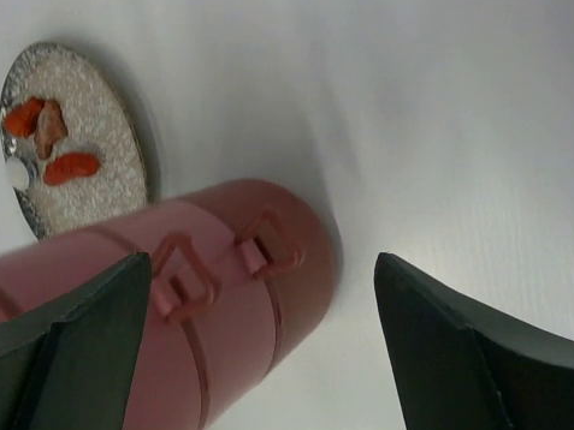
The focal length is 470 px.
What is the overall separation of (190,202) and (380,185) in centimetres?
13.3

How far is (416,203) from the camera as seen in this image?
0.323m

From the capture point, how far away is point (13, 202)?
0.647m

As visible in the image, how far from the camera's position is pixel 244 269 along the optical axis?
273 millimetres

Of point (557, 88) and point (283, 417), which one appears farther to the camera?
point (283, 417)

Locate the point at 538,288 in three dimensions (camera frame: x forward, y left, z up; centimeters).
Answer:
(29.5, -15.4, -4.5)

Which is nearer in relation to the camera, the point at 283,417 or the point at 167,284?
the point at 167,284

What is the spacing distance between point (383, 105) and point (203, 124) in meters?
0.166

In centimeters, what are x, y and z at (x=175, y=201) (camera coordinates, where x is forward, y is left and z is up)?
(30.5, 7.3, 0.9)

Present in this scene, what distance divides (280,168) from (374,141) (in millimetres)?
84

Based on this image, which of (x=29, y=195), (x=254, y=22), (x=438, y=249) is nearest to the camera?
(x=438, y=249)

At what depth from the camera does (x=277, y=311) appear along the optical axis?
0.944 feet

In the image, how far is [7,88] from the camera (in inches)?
21.19

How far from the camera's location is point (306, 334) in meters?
0.343

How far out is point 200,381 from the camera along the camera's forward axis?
0.770ft

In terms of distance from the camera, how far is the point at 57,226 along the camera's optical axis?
1.893ft

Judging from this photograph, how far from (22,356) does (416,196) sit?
0.284 meters

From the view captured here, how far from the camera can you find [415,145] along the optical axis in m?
0.313

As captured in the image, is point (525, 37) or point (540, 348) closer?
point (540, 348)

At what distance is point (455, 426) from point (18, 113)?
57.6 cm

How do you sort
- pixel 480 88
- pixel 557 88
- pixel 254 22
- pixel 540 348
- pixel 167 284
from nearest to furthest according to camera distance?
pixel 540 348 < pixel 167 284 < pixel 557 88 < pixel 480 88 < pixel 254 22

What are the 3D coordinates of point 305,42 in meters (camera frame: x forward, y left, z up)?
(0.337, -0.013, 0.124)

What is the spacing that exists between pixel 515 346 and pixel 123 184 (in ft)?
1.507
